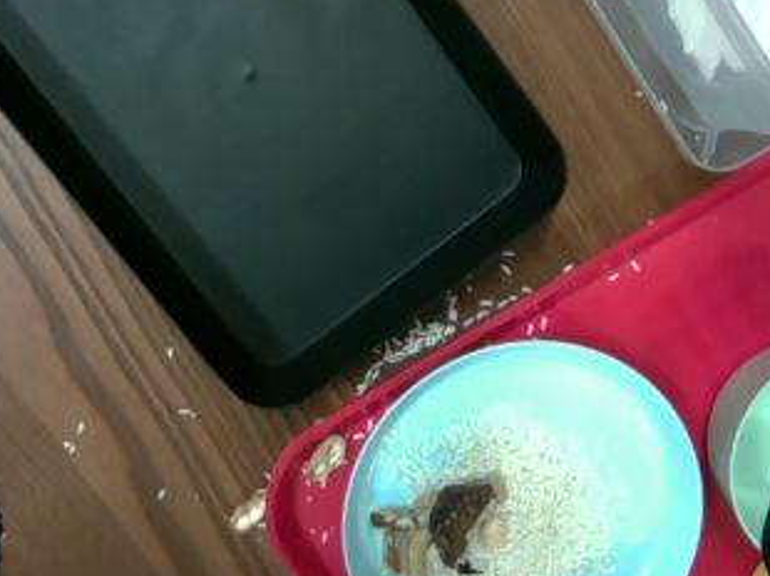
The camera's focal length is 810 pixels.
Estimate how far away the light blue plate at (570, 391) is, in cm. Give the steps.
Actual size ≈ 18.6 cm
Opposite edges: (346, 504), (701, 504)
Apparent size = 701 − 346 = 355 px
Depth = focal length × actual size / apparent size = 810 × 18.6 / 355 = 42.4 cm
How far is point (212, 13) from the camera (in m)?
0.392
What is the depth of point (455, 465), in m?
0.417
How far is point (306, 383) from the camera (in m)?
0.410
